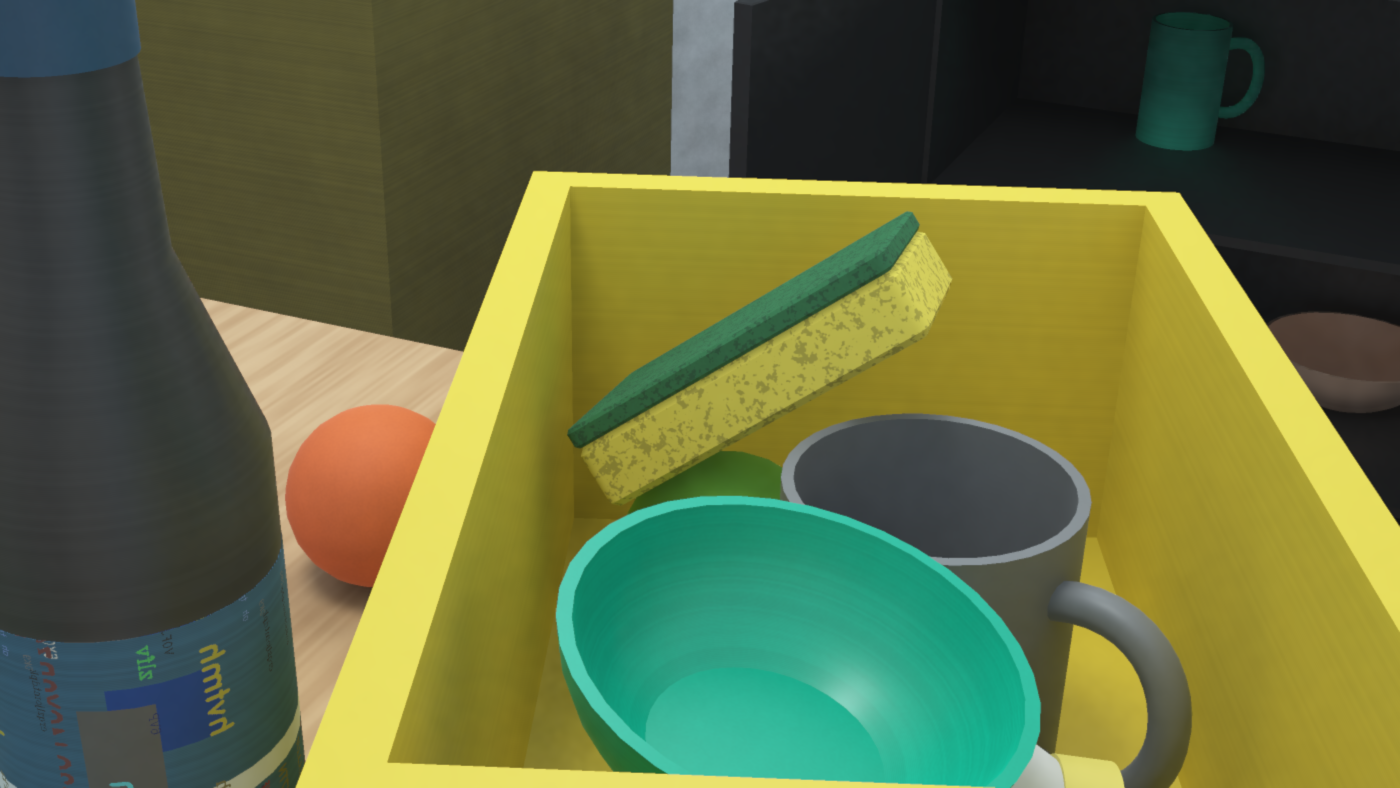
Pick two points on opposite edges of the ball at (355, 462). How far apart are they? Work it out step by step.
Actual size ~ 5.2 cm
Opposite edges: (316, 565), (378, 404)
Apparent size = sqrt((378 - 316)**2 + (565 - 404)**2) = 173 px
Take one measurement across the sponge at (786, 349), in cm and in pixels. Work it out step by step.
Actual size ~ 11.4 cm
Opposite edges: (587, 466), (940, 259)
Apparent size = sqrt((940 - 587)**2 + (466 - 259)**2) = 409 px
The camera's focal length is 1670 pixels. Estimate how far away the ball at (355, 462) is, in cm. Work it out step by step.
Depth = focal length * actual size / apparent size = 1670 * 5.2 / 173 = 50.2 cm
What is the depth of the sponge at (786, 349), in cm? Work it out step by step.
Depth = focal length * actual size / apparent size = 1670 * 11.4 / 409 = 46.5 cm
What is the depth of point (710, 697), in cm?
34.5
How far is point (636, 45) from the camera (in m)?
1.751
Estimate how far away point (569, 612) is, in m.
0.314
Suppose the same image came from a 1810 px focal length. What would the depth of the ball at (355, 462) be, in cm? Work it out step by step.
Depth = focal length * actual size / apparent size = 1810 * 5.2 / 173 = 54.4 cm
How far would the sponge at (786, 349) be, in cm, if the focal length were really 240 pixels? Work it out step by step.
Depth = focal length * actual size / apparent size = 240 * 11.4 / 409 = 6.7 cm
